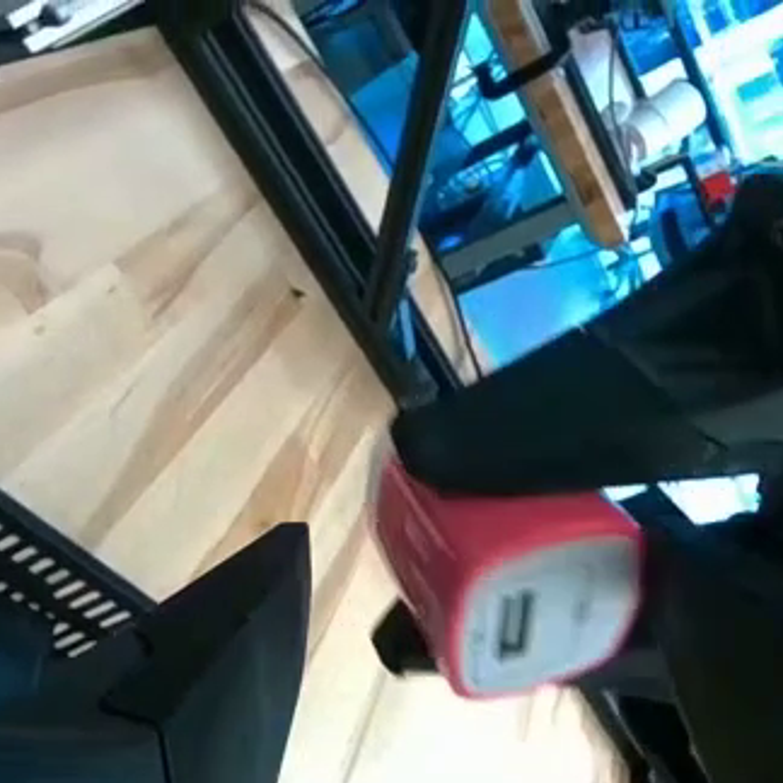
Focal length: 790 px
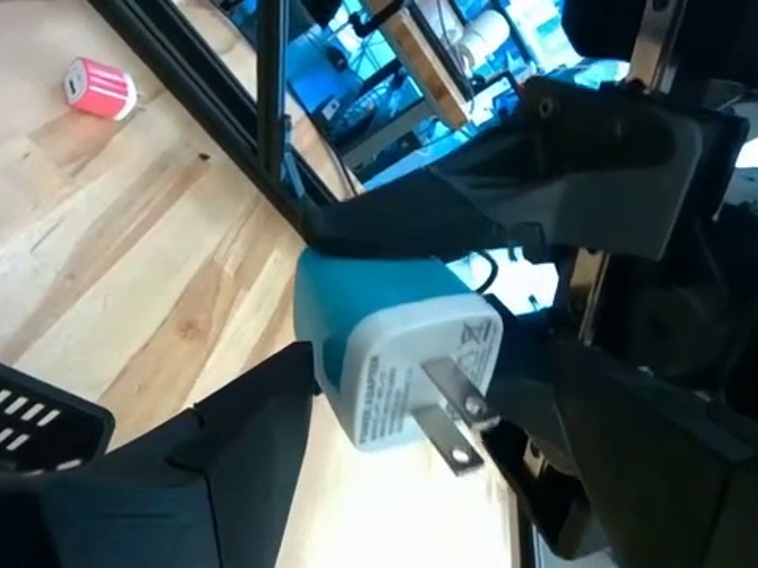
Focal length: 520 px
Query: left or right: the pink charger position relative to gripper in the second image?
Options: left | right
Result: left
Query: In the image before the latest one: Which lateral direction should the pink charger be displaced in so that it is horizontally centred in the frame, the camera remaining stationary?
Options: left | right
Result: left
